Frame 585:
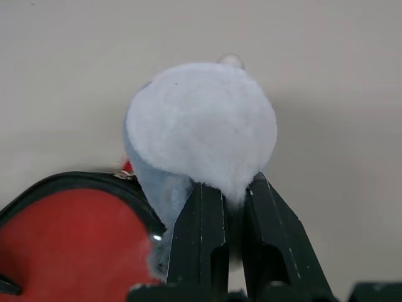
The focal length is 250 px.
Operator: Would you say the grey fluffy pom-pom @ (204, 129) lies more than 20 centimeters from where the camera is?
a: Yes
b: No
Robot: b
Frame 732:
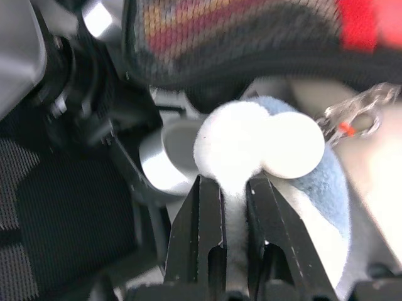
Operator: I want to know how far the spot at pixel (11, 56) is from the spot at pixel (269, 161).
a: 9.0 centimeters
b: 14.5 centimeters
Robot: b
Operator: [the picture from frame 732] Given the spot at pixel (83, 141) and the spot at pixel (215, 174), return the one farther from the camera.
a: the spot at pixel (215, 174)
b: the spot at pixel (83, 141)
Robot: b
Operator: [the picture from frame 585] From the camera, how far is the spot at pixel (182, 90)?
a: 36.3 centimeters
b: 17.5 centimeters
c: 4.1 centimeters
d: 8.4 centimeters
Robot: d
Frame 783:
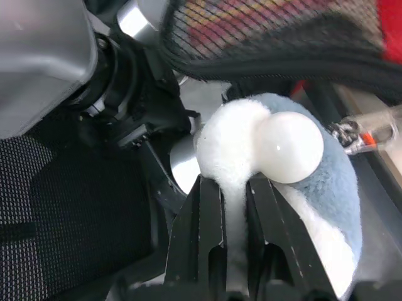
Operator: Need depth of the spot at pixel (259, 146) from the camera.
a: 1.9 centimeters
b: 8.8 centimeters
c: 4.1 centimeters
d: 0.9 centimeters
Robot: b
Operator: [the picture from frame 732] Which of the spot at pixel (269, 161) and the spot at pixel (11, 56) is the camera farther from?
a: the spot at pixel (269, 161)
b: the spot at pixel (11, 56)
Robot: b
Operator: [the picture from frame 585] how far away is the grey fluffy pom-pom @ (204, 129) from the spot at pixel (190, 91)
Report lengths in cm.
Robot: 1.6 centimeters
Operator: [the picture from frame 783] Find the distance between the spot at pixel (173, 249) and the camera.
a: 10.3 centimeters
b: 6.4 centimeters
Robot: b
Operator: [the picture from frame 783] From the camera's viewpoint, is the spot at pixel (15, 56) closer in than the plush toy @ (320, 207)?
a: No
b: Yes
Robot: a
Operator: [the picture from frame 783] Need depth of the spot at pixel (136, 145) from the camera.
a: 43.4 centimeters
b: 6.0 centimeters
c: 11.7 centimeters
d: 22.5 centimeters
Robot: d
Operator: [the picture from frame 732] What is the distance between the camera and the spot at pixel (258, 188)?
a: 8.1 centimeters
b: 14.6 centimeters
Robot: a
